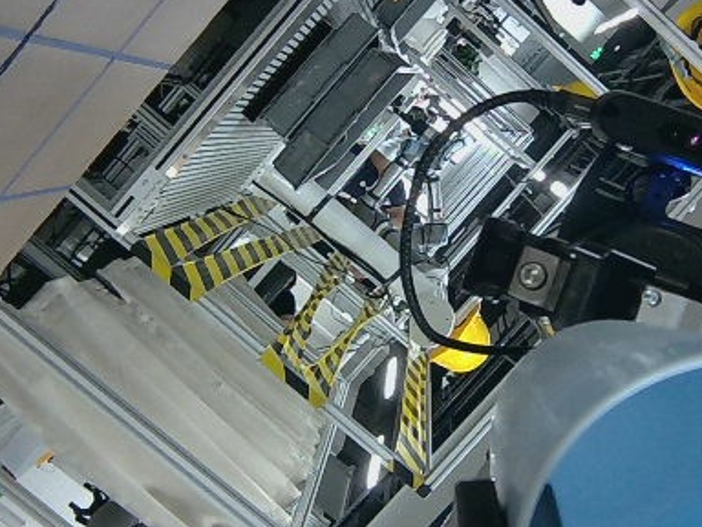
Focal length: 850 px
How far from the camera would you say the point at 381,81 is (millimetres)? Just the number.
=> 2197
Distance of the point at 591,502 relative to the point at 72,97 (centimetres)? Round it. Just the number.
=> 99
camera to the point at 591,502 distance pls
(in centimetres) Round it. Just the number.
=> 21
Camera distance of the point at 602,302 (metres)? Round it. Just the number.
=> 0.28
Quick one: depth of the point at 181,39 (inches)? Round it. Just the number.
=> 49
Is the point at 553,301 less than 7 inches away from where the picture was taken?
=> nope
